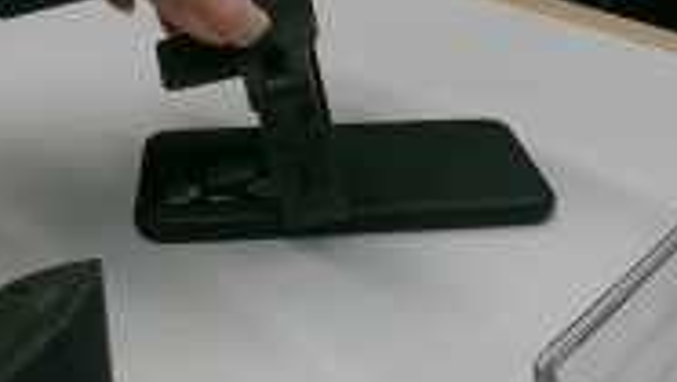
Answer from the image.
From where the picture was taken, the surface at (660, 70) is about 46cm away.
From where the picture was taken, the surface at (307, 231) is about 30cm away.
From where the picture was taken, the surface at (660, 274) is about 17cm away.
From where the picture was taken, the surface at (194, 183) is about 31cm away.
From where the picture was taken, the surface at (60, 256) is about 29cm away.
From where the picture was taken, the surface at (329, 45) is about 48cm away.
